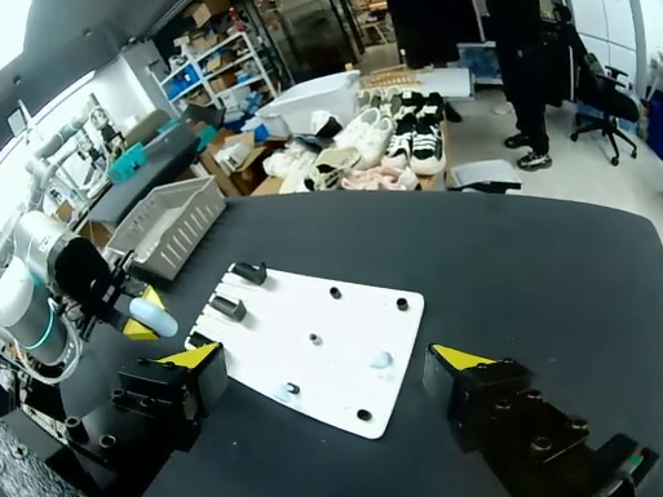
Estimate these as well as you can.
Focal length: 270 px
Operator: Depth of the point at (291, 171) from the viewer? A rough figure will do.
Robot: About 1026 mm.
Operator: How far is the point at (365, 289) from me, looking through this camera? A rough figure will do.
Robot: About 311 mm.
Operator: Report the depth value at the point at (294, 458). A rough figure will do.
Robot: About 210 mm.
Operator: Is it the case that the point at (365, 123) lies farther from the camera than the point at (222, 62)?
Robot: No.
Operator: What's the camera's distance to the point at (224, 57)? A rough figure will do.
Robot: About 2789 mm.
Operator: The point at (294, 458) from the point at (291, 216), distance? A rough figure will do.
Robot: About 373 mm.
